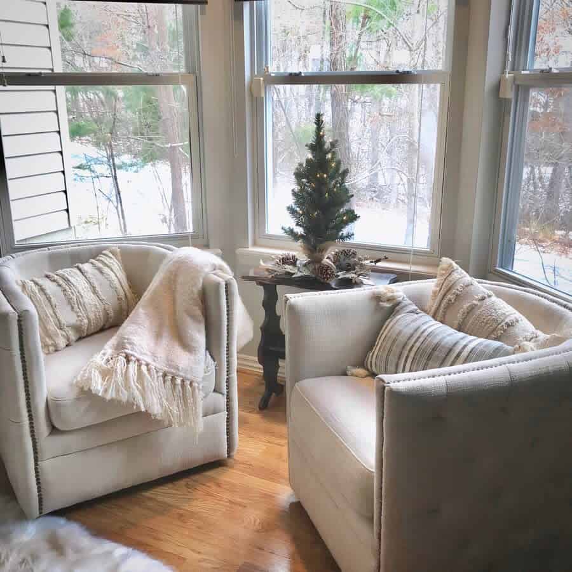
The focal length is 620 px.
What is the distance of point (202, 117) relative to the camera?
3.02 metres

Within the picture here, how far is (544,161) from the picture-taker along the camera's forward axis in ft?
7.54

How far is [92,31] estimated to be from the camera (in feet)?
9.34

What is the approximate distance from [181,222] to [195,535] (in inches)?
65.0

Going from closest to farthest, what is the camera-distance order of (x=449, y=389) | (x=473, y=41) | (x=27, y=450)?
(x=449, y=389)
(x=27, y=450)
(x=473, y=41)

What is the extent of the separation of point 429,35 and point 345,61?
0.38m

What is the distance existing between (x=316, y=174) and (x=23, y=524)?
64.7 inches

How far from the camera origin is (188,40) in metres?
2.94

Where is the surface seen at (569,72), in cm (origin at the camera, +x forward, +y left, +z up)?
(212, -97, 73)

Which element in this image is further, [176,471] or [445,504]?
[176,471]

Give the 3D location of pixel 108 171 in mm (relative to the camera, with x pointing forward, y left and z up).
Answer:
(3029, 872, 560)

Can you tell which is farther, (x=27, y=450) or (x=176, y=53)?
(x=176, y=53)

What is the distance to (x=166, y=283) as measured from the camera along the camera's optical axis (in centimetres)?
227

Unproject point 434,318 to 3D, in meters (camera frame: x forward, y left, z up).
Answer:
(2.02, -0.49, -0.11)

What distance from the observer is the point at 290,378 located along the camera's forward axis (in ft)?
6.64

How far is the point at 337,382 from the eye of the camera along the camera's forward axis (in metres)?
1.97

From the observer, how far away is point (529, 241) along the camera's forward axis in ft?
7.91

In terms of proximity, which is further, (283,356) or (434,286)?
(283,356)

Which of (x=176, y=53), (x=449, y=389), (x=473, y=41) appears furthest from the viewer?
(x=176, y=53)

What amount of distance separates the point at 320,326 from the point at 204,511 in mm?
765

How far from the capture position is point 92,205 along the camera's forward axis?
3068 mm

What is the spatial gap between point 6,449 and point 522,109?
7.40 ft

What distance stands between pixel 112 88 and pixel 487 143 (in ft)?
5.65
